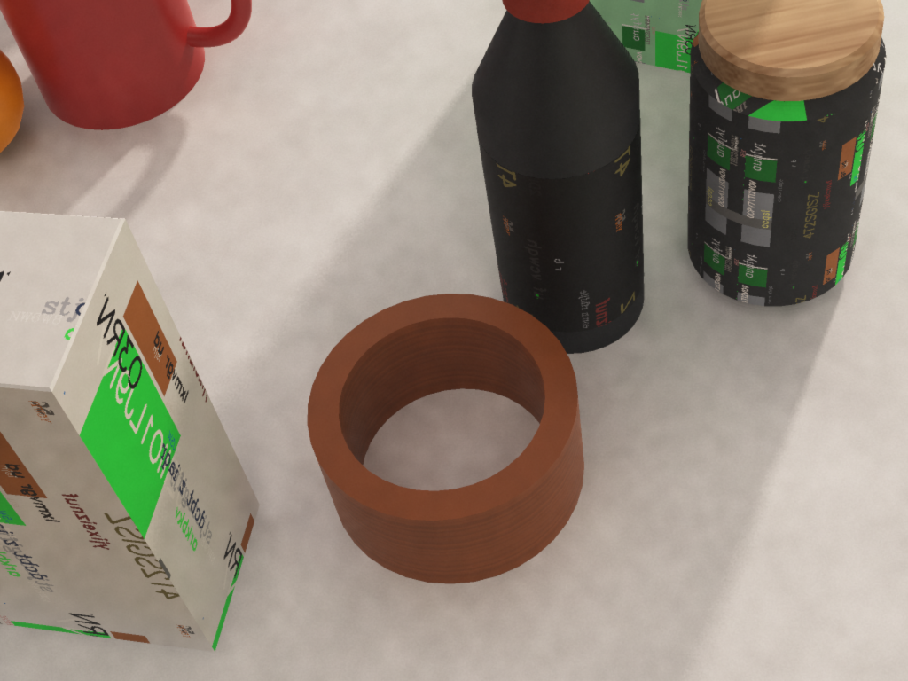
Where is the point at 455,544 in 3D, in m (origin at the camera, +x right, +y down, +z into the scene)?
(0.000, 0.072, 0.491)

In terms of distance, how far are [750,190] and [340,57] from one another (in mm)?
262

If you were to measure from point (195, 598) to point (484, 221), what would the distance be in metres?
0.22

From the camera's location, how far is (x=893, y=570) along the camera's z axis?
0.50 meters

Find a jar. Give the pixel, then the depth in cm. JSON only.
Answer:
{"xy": [780, 143], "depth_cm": 49.1}

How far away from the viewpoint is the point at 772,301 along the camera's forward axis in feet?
1.85

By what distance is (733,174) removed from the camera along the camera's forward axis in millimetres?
514

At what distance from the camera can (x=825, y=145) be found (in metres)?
0.49

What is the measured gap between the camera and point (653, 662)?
48.8cm

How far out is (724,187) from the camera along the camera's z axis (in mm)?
523

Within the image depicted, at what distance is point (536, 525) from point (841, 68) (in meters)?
0.19

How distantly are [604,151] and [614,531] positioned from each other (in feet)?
0.47

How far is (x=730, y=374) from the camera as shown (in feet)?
1.82

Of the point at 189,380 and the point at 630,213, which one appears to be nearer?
the point at 189,380

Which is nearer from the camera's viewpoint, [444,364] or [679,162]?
[444,364]

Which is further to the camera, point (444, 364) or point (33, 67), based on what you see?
point (33, 67)

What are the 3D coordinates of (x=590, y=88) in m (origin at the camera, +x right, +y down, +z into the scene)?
(0.046, -0.085, 0.468)

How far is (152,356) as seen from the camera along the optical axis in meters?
0.44
